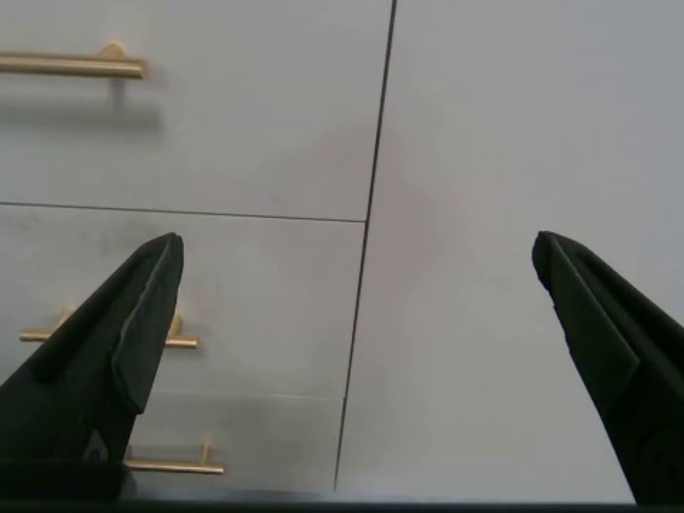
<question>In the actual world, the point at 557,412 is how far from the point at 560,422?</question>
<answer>0.025 m</answer>
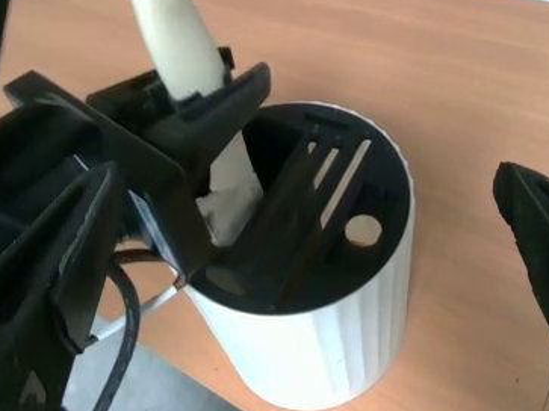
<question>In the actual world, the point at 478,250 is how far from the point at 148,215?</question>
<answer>0.348 m</answer>
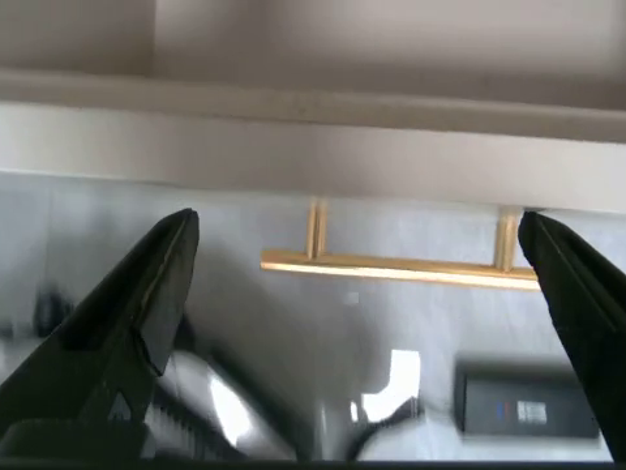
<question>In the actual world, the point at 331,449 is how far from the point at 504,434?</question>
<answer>0.272 m</answer>
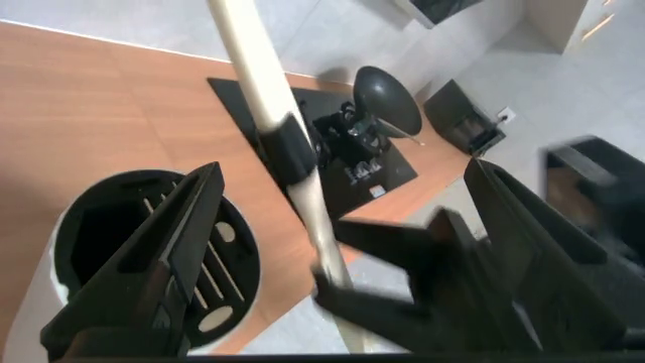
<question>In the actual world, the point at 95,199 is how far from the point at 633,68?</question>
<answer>1.717 m</answer>
